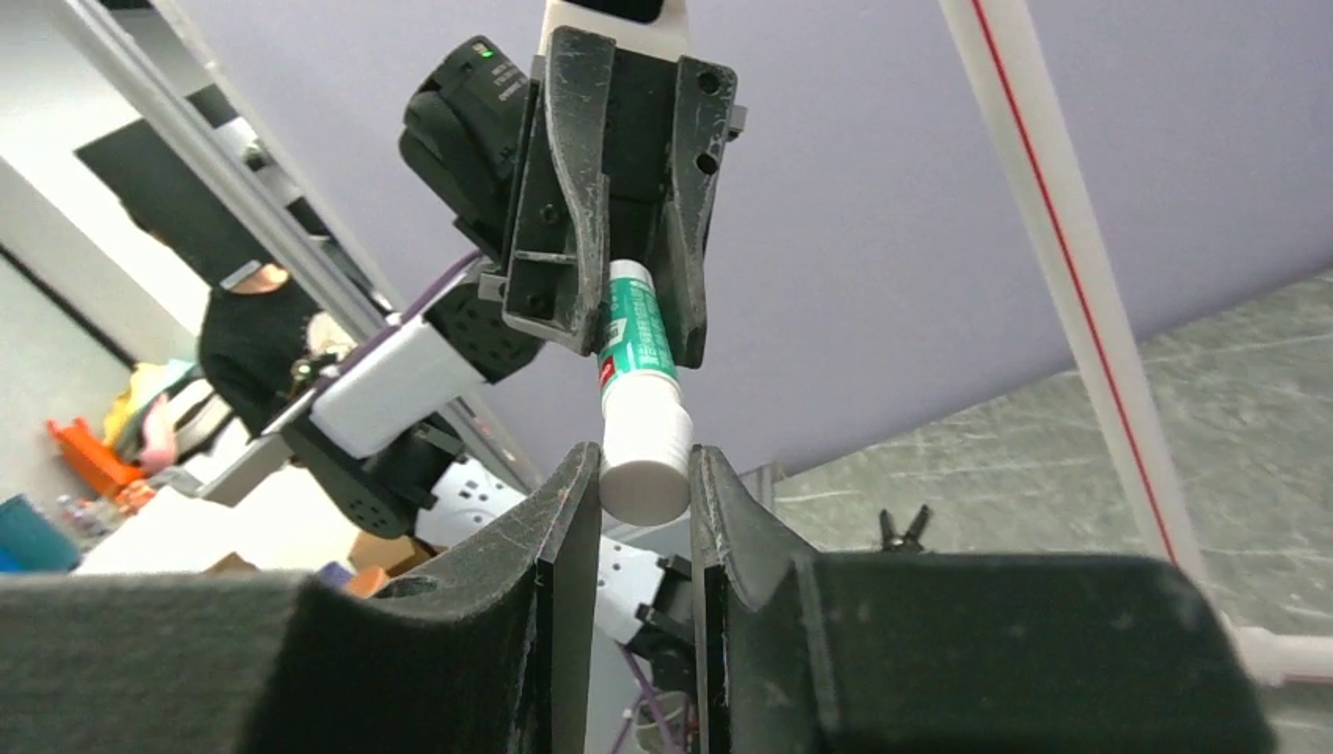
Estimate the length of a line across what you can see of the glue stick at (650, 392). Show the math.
Physical size ~ 1.8 cm
Endpoints: (601, 393), (681, 392)
Size in the image = sqrt((681 - 601)**2 + (393 - 392)**2) = 80 px
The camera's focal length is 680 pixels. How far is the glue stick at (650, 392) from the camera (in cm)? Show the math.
Depth = focal length * physical size / size in the image = 680 * 1.8 / 80 = 15.3 cm
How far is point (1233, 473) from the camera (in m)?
0.529
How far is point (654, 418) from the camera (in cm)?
14.3
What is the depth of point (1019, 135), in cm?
26.0
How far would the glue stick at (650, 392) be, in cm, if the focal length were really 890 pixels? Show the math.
Depth = focal length * physical size / size in the image = 890 * 1.8 / 80 = 20.0 cm
